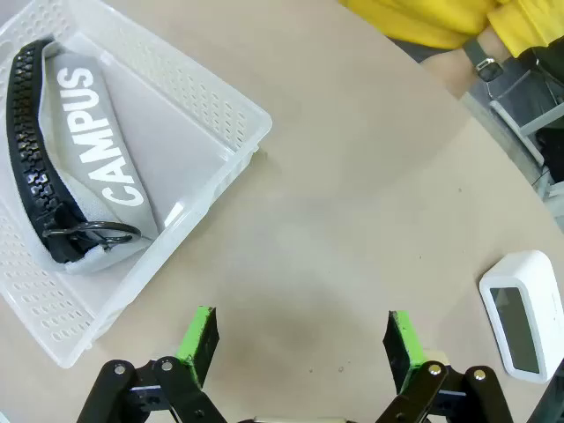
estimated depth of the point at 481,212 (cm)	29.3
camera-to-point at 444,43 distance (cm)	34.0
distance between the point at 221,302 and the small white box located at 522,327 (cm)	27.9
the point at 402,382 vs the small white box located at 522,327 nearer camera	point at 402,382
nearer to lens (the point at 217,25 / the point at 221,302)	point at 221,302
